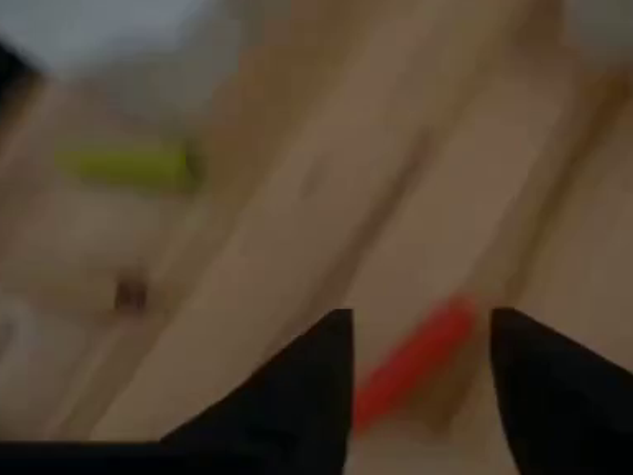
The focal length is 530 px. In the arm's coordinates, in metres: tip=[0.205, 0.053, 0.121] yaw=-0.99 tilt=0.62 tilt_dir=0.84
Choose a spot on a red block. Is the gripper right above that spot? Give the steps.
Red block: at (410, 362)
Spot straight below the gripper: (453, 357)
Offset right in the image ≈ -0.019 m
Offset up in the image ≈ -0.002 m
Image right, in the arm's axes = (cos(yaw), sin(yaw)) = (cos(-0.99), sin(-0.99)) = (0.549, -0.836)
Image up, in the arm's axes = (-sin(yaw), cos(yaw)) = (0.836, 0.549)
Move = offset right × image right + offset up × image up = -0.019 × (0.549, -0.836) + (-0.002) × (0.836, 0.549) = (-0.012, 0.015) m
New position = tip + move = (0.205, 0.053) + (-0.012, 0.015) = (0.193, 0.068) m
Distance to move = √((-0.012)² + 0.015²) = 0.019 m
Lined up (within 0.02 m)? 0.019 < 0.02, so yes
